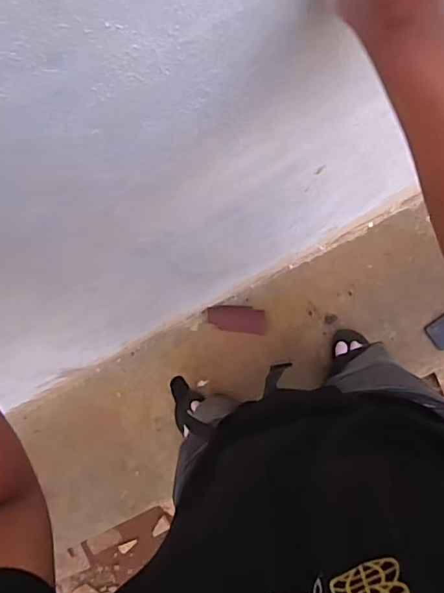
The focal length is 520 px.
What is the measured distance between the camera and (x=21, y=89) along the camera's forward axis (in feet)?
0.965

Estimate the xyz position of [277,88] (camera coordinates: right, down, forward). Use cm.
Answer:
(4.7, -17.4, 44.2)

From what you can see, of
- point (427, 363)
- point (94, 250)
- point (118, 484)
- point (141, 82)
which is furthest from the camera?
point (118, 484)

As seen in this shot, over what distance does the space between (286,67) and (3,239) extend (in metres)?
0.276

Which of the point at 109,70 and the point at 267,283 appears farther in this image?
the point at 267,283

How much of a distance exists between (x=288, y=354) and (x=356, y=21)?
1267mm

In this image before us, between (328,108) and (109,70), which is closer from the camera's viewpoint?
(109,70)

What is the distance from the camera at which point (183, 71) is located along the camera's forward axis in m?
0.351

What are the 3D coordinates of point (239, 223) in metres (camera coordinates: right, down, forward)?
(0.027, -0.111, 0.798)

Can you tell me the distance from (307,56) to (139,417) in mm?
1373

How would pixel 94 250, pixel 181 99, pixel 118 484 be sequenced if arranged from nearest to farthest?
1. pixel 181 99
2. pixel 94 250
3. pixel 118 484

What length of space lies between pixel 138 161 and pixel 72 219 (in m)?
0.101

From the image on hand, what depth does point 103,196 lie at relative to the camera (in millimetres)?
489

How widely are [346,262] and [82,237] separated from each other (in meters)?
1.067

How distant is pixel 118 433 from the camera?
164.6 cm

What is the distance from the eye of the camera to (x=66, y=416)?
1680 mm

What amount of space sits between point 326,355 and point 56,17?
134.2 centimetres

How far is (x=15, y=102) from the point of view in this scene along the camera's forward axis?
0.300 metres

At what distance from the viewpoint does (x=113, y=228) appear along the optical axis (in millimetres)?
578

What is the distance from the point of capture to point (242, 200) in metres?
0.697

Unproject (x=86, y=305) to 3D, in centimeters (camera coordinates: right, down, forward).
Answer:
(-21.5, 1.5, 83.1)

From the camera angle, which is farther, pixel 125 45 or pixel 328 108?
pixel 328 108

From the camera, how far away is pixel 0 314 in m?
0.647
